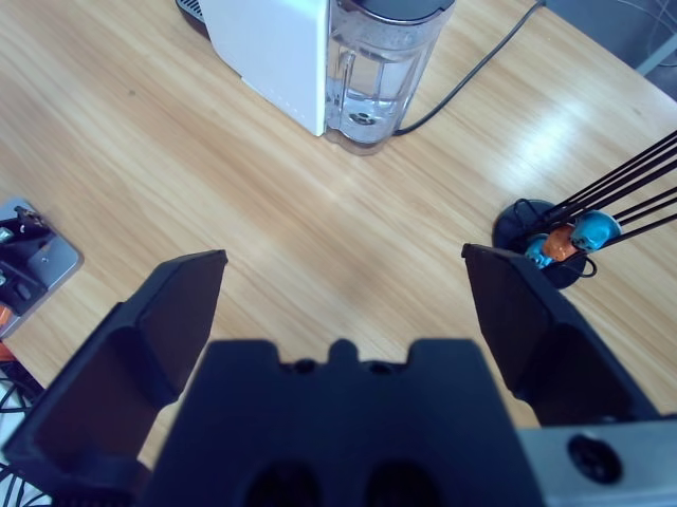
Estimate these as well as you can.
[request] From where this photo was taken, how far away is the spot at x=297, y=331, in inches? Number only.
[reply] 12.7
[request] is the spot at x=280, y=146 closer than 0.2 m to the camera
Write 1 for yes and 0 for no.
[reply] 0
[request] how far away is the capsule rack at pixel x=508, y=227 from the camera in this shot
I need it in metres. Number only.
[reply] 0.365
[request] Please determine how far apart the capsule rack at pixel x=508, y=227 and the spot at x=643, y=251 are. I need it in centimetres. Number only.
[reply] 18.2
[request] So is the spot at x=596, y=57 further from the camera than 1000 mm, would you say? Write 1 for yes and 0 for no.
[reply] 0
